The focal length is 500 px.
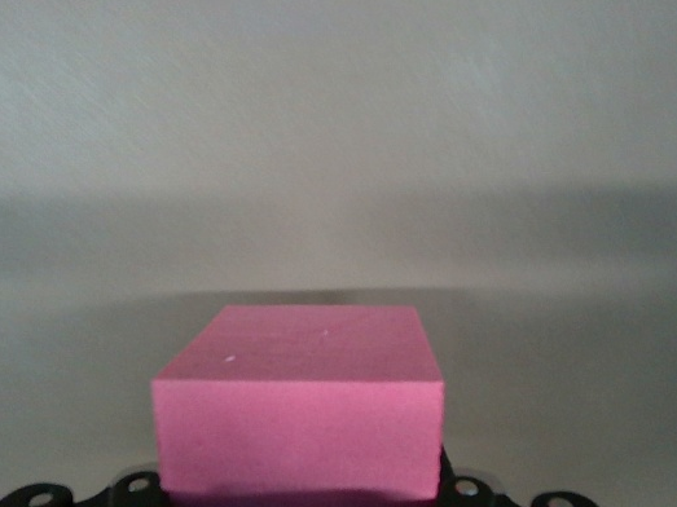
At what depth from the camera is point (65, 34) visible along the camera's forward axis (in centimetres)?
18.7

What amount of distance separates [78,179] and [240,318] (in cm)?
10.1

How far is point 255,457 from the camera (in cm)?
10.3

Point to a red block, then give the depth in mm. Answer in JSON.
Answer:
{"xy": [298, 420], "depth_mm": 101}

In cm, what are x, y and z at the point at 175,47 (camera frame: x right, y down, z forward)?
(-6.0, -7.7, 18.8)

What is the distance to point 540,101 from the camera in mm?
194

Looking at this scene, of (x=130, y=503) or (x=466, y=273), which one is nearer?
(x=130, y=503)

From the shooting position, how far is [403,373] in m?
0.105

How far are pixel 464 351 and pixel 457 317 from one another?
16 mm

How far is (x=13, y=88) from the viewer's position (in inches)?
7.47

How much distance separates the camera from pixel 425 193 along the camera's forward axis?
200 millimetres

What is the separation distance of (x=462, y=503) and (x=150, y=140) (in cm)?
16.5

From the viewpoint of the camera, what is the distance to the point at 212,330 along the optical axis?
0.440 ft

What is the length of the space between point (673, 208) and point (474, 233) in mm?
84

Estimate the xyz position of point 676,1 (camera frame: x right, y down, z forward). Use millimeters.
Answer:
(128, -95, 188)

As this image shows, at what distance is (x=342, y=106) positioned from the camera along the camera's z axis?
19.3cm

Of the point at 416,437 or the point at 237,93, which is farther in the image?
the point at 237,93
